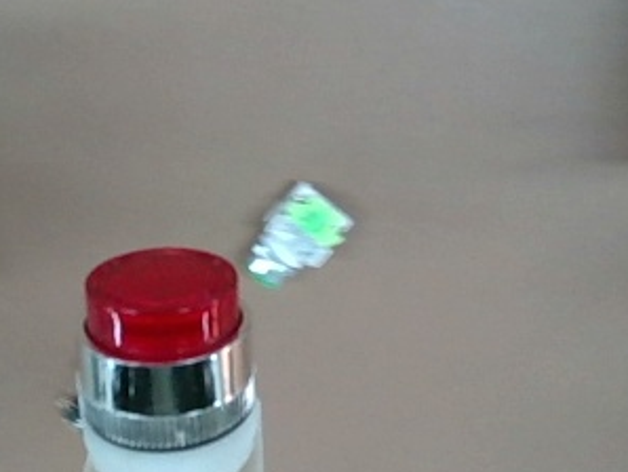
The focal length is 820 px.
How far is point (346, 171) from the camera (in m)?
0.50
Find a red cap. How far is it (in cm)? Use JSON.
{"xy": [161, 304], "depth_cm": 11.7}
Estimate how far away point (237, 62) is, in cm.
48.4
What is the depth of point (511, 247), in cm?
51.8
